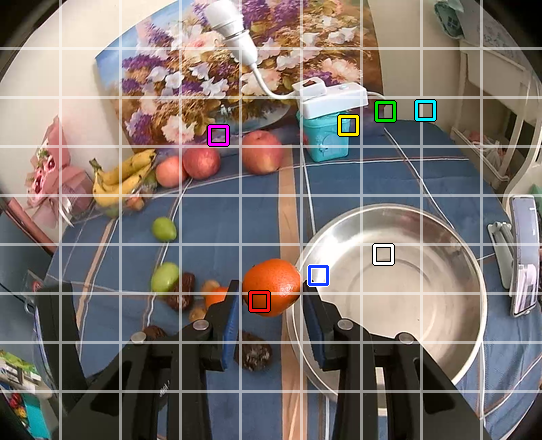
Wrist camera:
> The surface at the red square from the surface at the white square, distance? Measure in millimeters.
189
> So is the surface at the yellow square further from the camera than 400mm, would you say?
no
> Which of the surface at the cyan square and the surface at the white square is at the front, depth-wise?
surface at the white square
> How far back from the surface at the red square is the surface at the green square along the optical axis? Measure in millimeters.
284
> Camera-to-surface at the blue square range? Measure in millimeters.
225
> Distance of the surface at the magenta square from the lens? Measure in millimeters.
400
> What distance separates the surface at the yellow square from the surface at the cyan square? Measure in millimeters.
311
